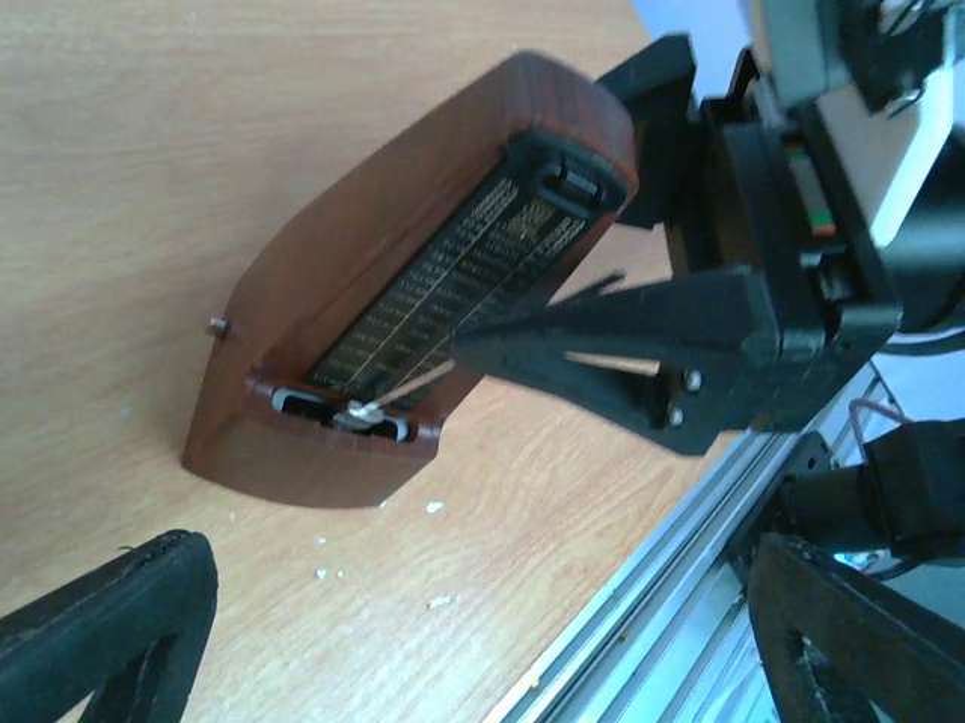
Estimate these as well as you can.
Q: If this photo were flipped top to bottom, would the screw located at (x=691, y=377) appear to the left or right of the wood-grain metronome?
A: Right
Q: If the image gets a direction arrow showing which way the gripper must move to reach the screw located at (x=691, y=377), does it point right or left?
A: Right
